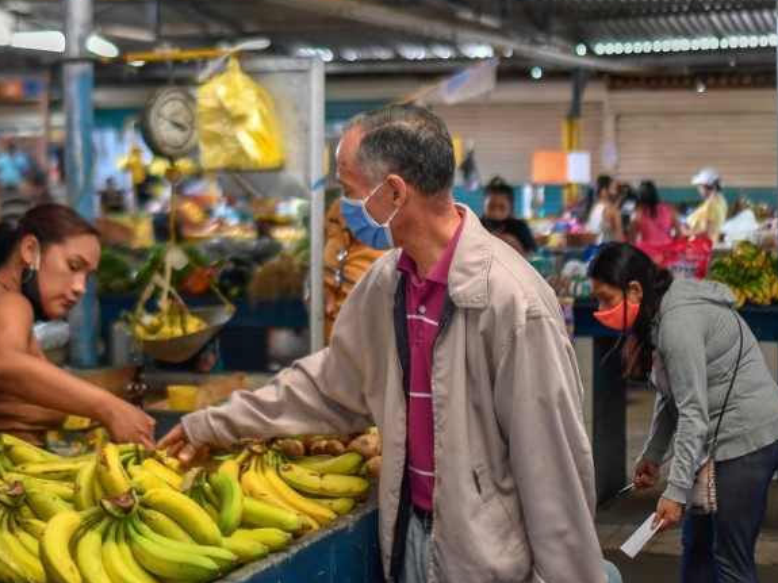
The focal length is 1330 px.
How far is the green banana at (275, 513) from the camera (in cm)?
309.0
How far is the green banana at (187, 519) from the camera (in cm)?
292.4
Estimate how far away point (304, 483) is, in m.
3.439
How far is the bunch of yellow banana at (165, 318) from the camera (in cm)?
614.8
